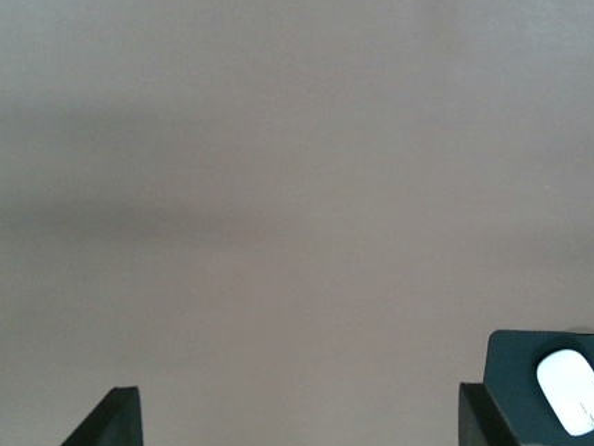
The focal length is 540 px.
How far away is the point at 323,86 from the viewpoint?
49.1cm

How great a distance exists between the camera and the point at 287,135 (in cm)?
50.7

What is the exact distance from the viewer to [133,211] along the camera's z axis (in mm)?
537

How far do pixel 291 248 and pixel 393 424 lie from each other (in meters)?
0.24

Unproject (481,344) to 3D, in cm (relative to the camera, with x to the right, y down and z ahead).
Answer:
(19.8, 13.0, 57.1)

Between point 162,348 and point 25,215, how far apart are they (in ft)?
0.63

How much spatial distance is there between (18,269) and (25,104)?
167 mm

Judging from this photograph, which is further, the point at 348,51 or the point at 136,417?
the point at 348,51

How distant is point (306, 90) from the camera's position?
0.49 metres

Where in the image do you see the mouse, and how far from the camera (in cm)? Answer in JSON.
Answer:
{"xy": [575, 391], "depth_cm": 56.2}

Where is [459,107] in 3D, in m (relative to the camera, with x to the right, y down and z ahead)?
(0.153, -0.109, 0.492)

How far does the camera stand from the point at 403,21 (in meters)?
0.47

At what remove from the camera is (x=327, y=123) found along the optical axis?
0.50 metres

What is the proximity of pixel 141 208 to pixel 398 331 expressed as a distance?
0.29 m

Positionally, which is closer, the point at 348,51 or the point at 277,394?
the point at 348,51

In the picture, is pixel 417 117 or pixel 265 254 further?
pixel 265 254

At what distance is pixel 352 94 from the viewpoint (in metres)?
0.49

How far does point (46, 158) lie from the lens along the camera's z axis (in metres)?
0.52
